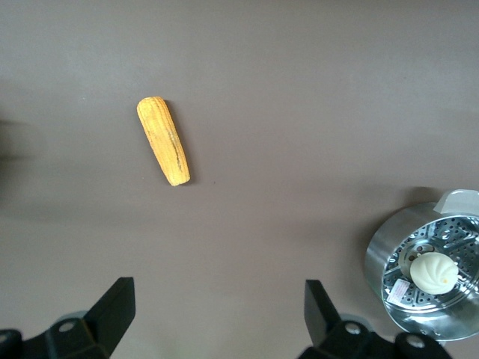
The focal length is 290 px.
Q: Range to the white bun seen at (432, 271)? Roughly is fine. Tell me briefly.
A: It's about 51 cm away.
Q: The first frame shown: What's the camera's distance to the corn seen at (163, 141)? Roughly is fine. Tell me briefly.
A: About 48 cm.
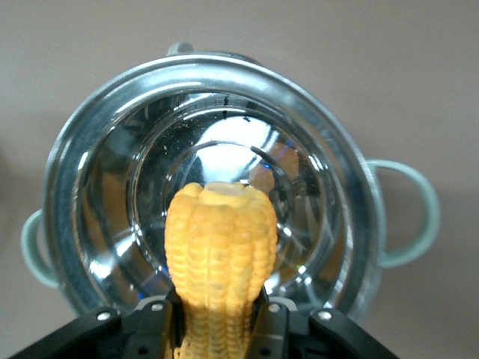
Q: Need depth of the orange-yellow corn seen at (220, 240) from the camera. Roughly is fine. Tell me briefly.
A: I'd say 13 cm.
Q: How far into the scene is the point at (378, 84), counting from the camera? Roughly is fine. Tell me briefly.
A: The depth is 28 cm.
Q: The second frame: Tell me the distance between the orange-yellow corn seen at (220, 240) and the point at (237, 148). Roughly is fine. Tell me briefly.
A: About 18 cm.
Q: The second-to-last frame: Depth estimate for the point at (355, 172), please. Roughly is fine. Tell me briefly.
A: Approximately 52 cm.
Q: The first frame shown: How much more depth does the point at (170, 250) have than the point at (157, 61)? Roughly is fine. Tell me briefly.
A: Depth difference is 8 cm.
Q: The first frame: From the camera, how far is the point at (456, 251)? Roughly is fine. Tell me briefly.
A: Roughly 54 cm from the viewpoint.
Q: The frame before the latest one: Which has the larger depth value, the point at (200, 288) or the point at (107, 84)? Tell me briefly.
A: The point at (200, 288) is deeper.
